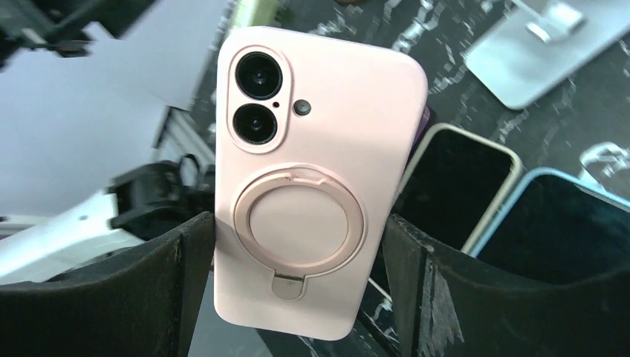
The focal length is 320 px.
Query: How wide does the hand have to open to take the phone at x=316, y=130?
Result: Something like 7.1 cm.
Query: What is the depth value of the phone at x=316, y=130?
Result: Roughly 11.7 cm.
